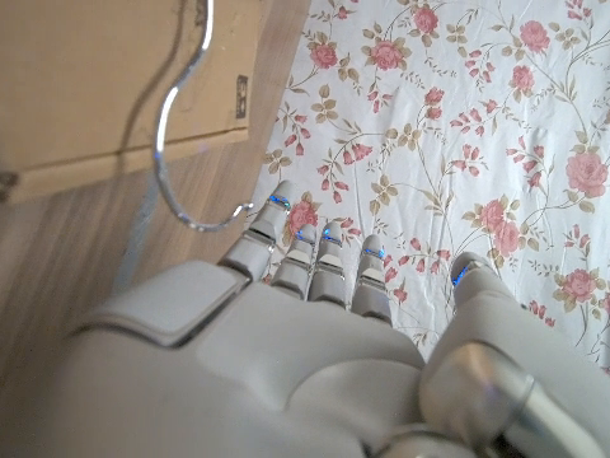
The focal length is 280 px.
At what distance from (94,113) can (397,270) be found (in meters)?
0.48

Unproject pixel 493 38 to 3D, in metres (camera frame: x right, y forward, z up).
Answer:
(0.378, 0.525, 0.351)

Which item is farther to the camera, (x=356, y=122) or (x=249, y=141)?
(x=356, y=122)

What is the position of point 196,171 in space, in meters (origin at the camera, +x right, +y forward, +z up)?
(-0.098, 0.282, 0.049)

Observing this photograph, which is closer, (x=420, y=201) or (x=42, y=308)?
(x=42, y=308)

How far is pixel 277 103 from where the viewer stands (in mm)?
504

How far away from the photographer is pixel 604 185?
0.47 m

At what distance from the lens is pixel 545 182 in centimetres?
48.8

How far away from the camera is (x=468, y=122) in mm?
510

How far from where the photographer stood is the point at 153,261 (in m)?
0.25

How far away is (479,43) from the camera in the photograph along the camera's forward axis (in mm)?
526

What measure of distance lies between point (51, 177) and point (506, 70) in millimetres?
697

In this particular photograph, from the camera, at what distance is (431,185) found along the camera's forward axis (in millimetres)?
502

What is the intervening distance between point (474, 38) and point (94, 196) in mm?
662

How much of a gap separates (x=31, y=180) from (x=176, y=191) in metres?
0.20

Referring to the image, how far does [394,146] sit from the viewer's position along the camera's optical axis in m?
0.51

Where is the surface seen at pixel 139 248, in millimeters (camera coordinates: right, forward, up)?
(-118, 227, -14)

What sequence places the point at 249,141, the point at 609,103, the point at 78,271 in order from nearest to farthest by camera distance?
1. the point at 78,271
2. the point at 249,141
3. the point at 609,103

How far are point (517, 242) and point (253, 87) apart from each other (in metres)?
0.51

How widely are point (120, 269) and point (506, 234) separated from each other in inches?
22.66

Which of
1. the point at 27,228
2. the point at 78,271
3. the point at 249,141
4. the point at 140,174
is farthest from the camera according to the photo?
the point at 249,141

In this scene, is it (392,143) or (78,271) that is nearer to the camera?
(78,271)

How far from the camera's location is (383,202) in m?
0.50
